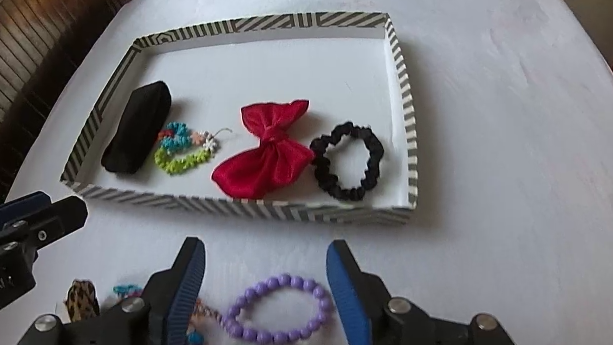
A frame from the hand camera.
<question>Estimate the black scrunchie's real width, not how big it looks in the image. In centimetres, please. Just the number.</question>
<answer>5.8</answer>
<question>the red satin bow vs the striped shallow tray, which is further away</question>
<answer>red satin bow</answer>
